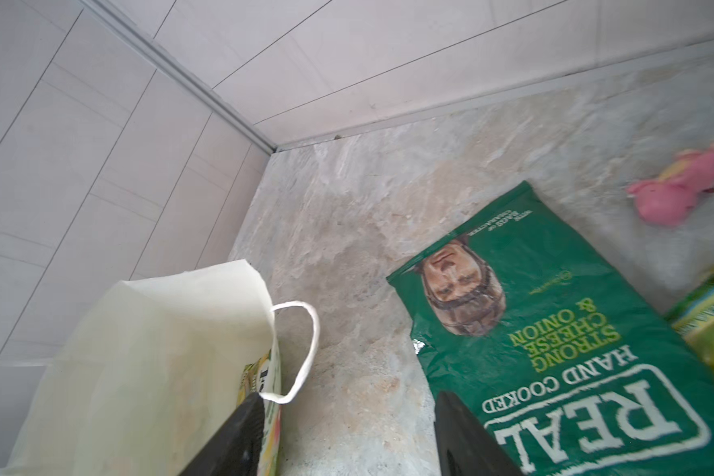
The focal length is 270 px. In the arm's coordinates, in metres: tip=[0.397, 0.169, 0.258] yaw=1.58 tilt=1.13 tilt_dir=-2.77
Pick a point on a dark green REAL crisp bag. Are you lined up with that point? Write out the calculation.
Dark green REAL crisp bag: pixel (586, 386)
Spot straight below the gripper: (492, 418)
Offset right in the image ≈ 0.078 m
Offset up in the image ≈ 0.019 m
Image right, in the arm's axes = (cos(yaw), sin(yaw)) = (cos(1.58), sin(1.58)) = (-0.009, 1.000)
Image up, in the arm's axes = (-sin(yaw), cos(yaw)) = (-1.000, -0.009)
Move = offset right × image right + offset up × image up = 0.078 × (-0.009, 1.000) + 0.019 × (-1.000, -0.009) = (-0.020, 0.078) m
Target = tip + move = (0.397, 0.169) + (-0.020, 0.078) = (0.377, 0.247) m
Length of the move = √((-0.020)² + 0.078²) = 0.081 m
Lined up (within 0.02 m)? 0.081 ≥ 0.02, so no
